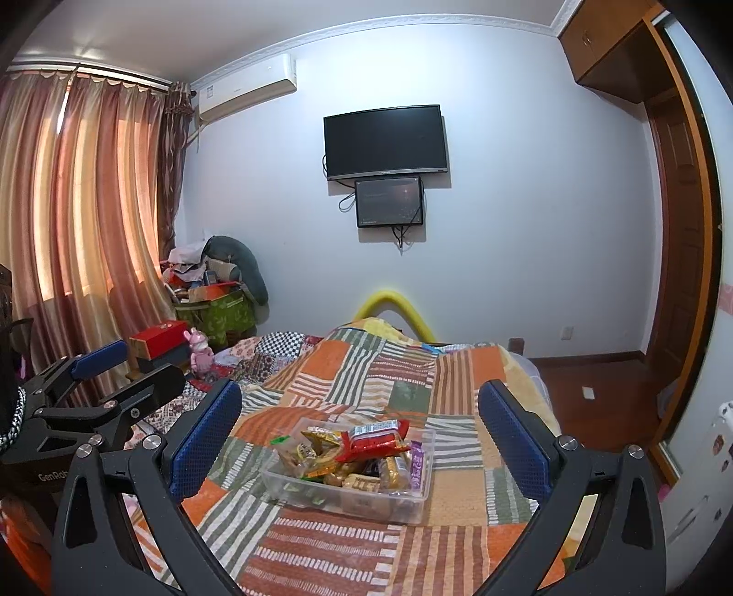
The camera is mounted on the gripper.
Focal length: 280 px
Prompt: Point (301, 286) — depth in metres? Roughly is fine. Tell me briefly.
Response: About 1.9m.

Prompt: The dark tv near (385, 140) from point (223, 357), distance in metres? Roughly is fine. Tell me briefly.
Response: Around 1.5m.

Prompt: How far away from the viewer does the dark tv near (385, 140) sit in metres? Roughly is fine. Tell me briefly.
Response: Roughly 1.5m.

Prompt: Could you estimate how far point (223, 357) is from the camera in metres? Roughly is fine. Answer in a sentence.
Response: That's 1.3m.

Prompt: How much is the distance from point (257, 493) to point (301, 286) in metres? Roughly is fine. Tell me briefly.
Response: Roughly 1.6m.

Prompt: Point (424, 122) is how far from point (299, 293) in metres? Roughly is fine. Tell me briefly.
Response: About 1.4m.

